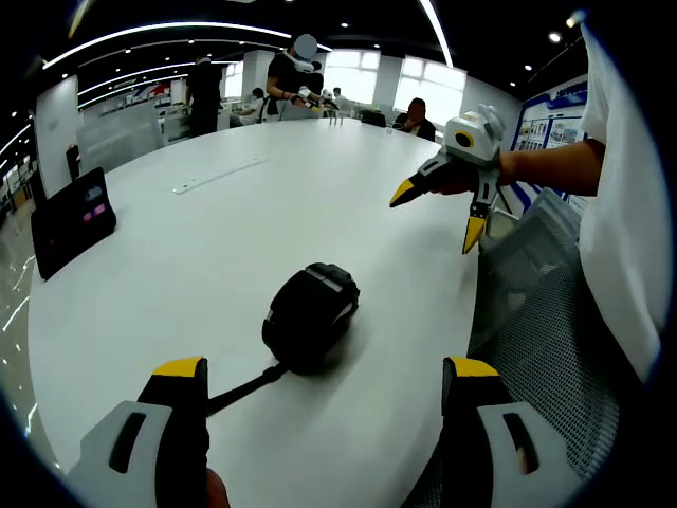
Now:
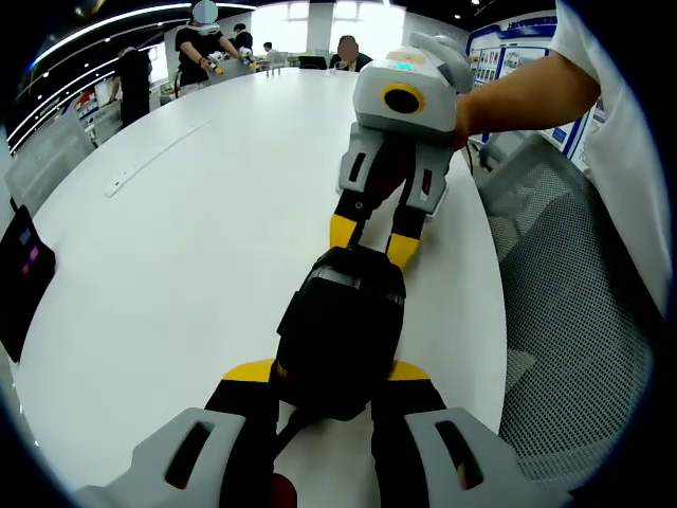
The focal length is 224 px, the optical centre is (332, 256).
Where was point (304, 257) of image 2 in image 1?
hidden
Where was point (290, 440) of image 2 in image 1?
[259, 384]
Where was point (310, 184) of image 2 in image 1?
[336, 229]
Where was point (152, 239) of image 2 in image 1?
[211, 235]
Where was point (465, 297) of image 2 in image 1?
[431, 335]
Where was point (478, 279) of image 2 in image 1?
[448, 325]
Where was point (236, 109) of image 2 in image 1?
[297, 152]
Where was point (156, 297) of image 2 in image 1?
[203, 272]
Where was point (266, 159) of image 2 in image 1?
[310, 202]
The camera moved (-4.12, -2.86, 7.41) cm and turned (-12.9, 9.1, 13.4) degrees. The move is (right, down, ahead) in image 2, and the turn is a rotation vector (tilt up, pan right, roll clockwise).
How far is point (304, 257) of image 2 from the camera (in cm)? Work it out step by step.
In image 1: hidden, so can't triangulate
Estimated depth: about 19.9 cm
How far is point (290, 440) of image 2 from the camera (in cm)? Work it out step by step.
In image 1: (259, 384)
Lens distortion: too large to triangulate
Estimated depth: about 10.6 cm
